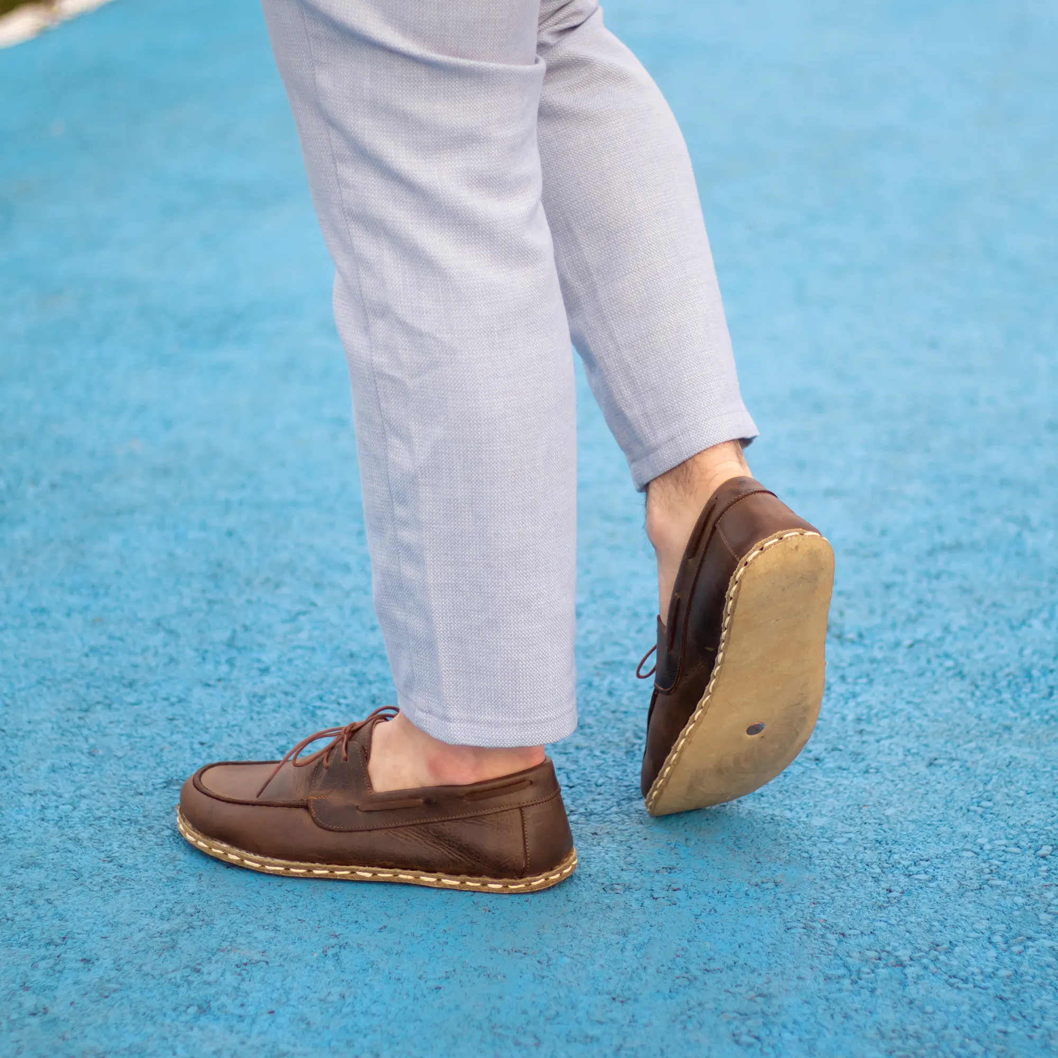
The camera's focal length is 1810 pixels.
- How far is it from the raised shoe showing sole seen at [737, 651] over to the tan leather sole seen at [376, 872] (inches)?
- I'd say 12.0 in.
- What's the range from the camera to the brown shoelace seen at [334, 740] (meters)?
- I'd say 1.341 m.
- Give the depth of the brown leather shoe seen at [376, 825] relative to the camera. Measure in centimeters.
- Around 129.3 cm.
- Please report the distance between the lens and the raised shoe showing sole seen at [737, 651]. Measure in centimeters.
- About 124.7 cm from the camera.
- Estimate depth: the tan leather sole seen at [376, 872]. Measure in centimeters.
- 129.7 cm or so.
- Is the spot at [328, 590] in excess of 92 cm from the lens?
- yep
